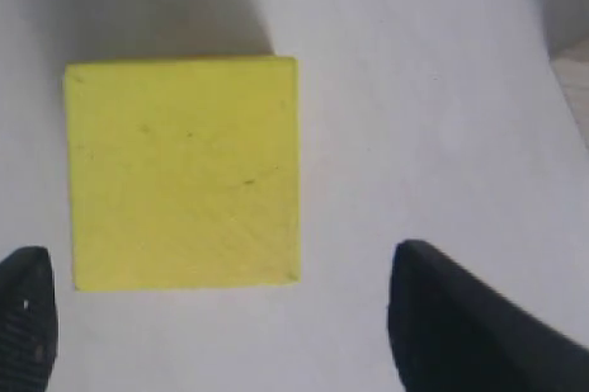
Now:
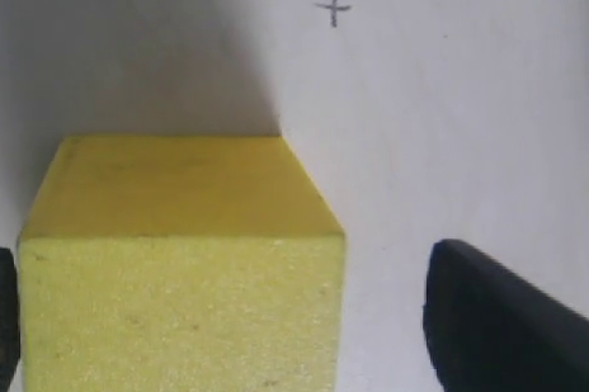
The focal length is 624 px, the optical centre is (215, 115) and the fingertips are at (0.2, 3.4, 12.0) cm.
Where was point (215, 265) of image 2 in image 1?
[204, 85]
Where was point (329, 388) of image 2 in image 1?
[294, 187]
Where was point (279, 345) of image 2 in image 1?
[254, 150]
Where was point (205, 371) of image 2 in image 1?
[198, 171]
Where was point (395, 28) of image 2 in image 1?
out of view
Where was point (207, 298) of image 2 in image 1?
[199, 112]
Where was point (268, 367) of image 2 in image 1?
[247, 169]
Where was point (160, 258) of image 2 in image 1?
[165, 79]
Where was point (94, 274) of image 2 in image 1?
[118, 93]
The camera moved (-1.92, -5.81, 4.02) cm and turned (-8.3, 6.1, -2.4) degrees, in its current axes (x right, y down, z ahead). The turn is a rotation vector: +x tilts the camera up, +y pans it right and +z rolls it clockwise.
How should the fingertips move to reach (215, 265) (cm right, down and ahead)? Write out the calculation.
Same point in image 1: (204, 85)
Lens distortion: small
Without the rotation = (204, 85) rotated by (8.3, -6.1, 2.4) degrees = (140, -9)
Parallax in y = -9 - 265 = -274 px
Pixels from centre = -9 - 115 = -124 px
Depth = (focal length * move down - pixels from centre * move ahead) / parallax = (624 * (-5.81) - (-124) * 4.02) / (-274) = (-3625.44 - (-498.48)) / (-274) = -3126.96 / (-274) = 11.4 cm
Right of the camera = (x - centre x) * depth / focal length = (215 - 215) * 11.4 / 624 = 0.0 cm
Down from the camera = (y - centre y) * depth / focal length = (265 - 115) * 11.4 / 624 = 2.7 cm
Offset = (right, down, depth) - fingertips = (0.0, 2.7, 11.4) - (0.2, 3.4, 12.0) = (-0.2, -0.7, -0.6) cm
Between the fingers? yes
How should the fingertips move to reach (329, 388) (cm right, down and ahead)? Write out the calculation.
Same point in image 1: (294, 187)
Lens distortion: small
Without the rotation = (294, 187) rotated by (8.3, -6.1, 2.4) degrees = (226, 98)
Parallax in y = 98 - 388 = -290 px
Pixels from centre = 98 - 115 = -17 px
Depth = (focal length * move down - pixels from centre * move ahead) / parallax = (624 * (-5.81) - (-17) * 4.02) / (-290) = (-3625.44 - (-68.34)) / (-290) = -3557.1 / (-290) = 12.3 cm
Right of the camera = (x - centre x) * depth / focal length = (329 - 215) * 12.3 / 624 = 2.2 cm
Down from the camera = (y - centre y) * depth / focal length = (388 - 115) * 12.3 / 624 = 5.4 cm
Offset = (right, down, depth) - fingertips = (2.2, 5.4, 12.3) - (0.2, 3.4, 12.0) = (2.0, 2.0, 0.3) cm
Between the fingers? no
